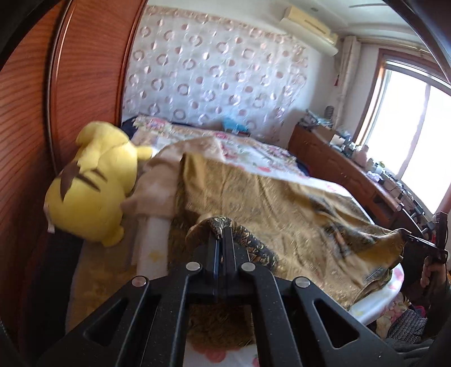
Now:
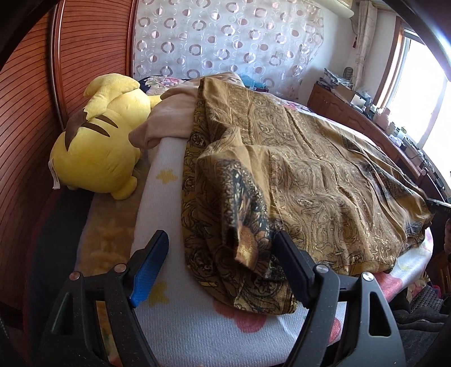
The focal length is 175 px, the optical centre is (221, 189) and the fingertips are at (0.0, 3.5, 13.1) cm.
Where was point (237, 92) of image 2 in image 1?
[214, 169]
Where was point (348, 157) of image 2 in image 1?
[312, 221]
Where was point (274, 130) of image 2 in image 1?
[243, 206]
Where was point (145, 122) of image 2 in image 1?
[134, 199]
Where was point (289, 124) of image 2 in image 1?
[258, 196]
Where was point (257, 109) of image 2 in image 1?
[230, 186]
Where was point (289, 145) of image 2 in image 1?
[255, 221]
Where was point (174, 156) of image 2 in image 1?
[161, 237]
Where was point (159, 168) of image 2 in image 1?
[150, 251]
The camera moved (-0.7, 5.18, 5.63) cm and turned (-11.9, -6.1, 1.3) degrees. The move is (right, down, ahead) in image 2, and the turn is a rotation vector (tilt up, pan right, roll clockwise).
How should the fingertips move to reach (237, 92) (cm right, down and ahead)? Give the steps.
Match in image 1: (214, 169)
Lens distortion: too large to triangulate
Estimated depth ≈ 25.2 cm
Right of the camera ≈ 2.7 cm
Down from the camera ≈ -15.9 cm
From the fingertips = (right, down, depth) - fingertips = (2.7, -15.9, 25.2) - (0.0, 3.5, 13.1) = (2.7, -19.4, 12.1) cm
If I closed now, would that point be between the fingertips? no
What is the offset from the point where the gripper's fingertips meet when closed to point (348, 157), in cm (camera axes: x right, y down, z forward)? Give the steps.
Match in image 1: (312, 221)
Lens distortion: too large to triangulate
Estimated depth ≈ 23.9 cm
Right of the camera ≈ 22.1 cm
Down from the camera ≈ -5.6 cm
From the fingertips = (right, down, depth) - fingertips = (22.1, -5.6, 23.9) - (0.0, 3.5, 13.1) = (22.1, -9.1, 10.8) cm
If I closed now, would that point be between the fingertips? no
